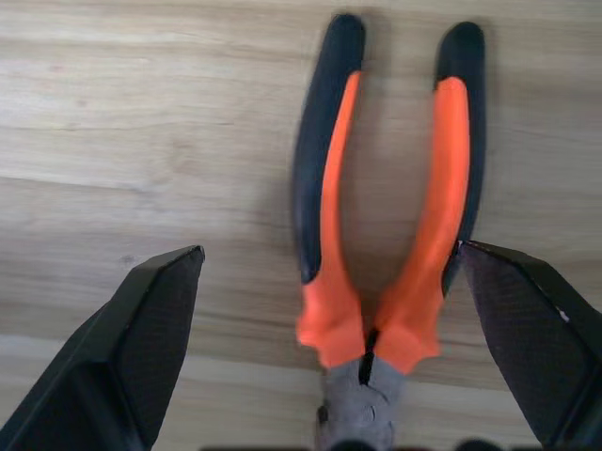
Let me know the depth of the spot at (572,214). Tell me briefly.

12 cm.

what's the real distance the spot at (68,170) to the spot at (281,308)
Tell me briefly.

The distance is about 9 cm.

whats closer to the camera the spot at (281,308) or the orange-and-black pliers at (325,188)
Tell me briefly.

The closer one is the orange-and-black pliers at (325,188).

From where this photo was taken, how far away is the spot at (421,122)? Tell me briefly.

Depth: 12 cm.

